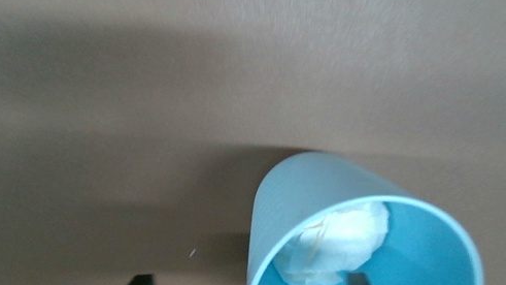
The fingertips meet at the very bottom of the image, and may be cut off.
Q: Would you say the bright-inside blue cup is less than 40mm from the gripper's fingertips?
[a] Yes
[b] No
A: b
